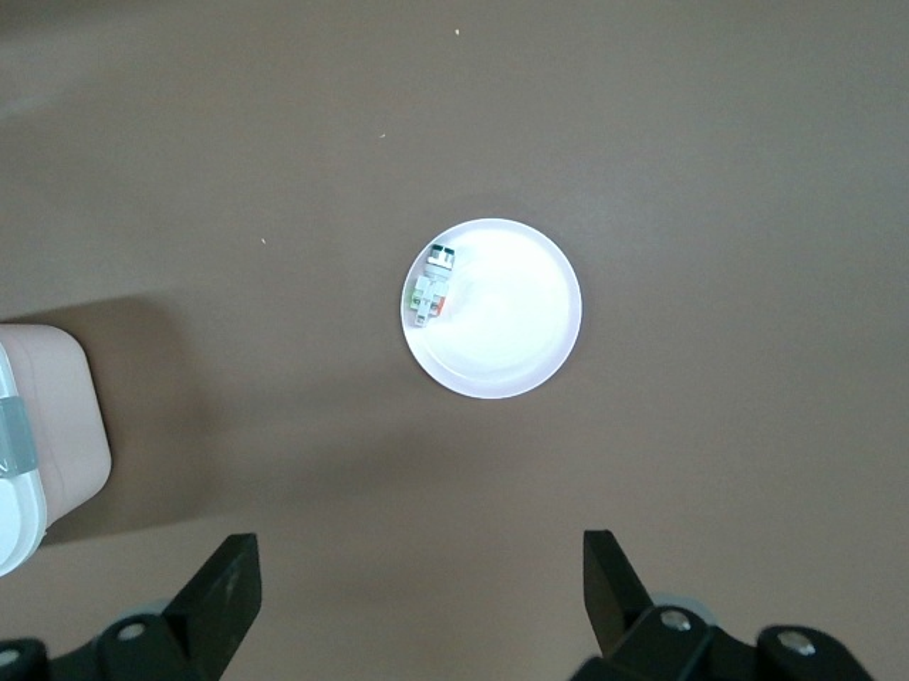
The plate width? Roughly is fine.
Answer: 0.18 m.
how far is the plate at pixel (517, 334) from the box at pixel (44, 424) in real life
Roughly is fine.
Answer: 0.46 m.
